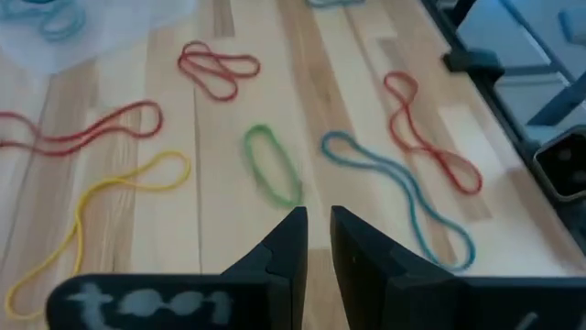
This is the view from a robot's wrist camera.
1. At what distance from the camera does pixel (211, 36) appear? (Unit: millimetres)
305
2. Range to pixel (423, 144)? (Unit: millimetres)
257
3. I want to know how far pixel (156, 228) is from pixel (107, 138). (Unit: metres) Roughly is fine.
0.09
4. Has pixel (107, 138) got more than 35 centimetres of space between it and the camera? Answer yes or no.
no
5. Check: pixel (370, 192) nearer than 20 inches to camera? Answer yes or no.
yes
